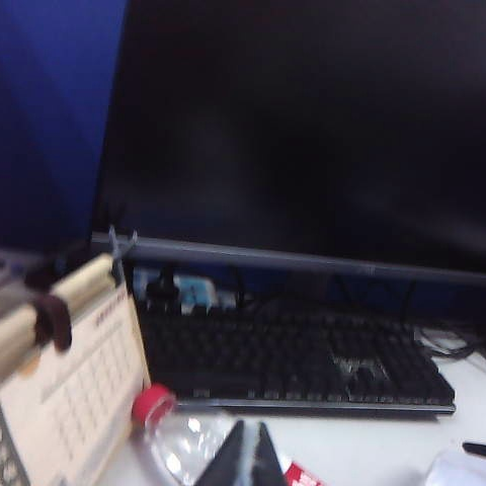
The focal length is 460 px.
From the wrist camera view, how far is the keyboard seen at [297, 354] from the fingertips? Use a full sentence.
The gap between the jaw tips and the keyboard seen at [297, 354] is about 434 millimetres.
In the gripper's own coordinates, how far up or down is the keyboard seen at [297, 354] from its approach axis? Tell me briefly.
Move the gripper 282 millimetres down.
